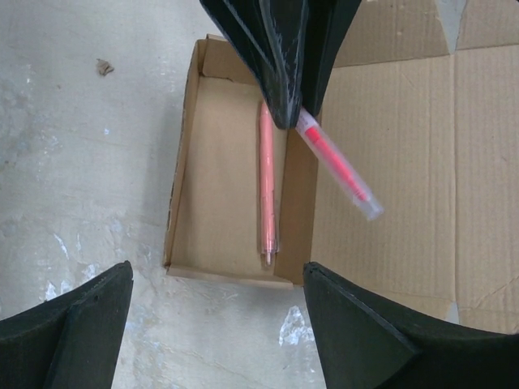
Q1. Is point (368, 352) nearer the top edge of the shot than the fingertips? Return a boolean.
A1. False.

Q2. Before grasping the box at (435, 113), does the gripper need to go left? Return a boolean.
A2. False

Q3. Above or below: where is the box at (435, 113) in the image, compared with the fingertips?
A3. Above.

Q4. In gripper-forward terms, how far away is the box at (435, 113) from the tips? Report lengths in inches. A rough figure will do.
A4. 5 in.

